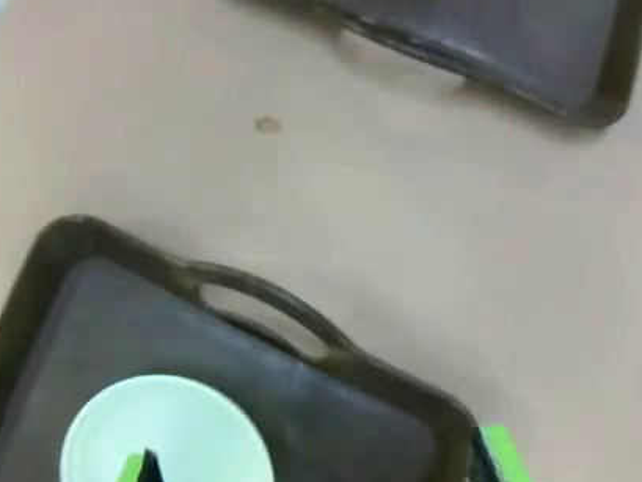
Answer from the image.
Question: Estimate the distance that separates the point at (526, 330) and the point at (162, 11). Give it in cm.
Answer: That's roughly 31.3 centimeters.

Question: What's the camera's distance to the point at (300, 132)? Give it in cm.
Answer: 34.4 centimeters.

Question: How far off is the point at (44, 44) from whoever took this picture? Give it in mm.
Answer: Close to 358 millimeters.

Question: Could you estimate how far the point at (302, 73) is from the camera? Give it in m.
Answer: Somewhere near 0.349 meters.

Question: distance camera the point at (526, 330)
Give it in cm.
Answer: It's roughly 32.6 centimeters from the lens.

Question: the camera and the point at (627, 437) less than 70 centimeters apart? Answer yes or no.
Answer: Yes

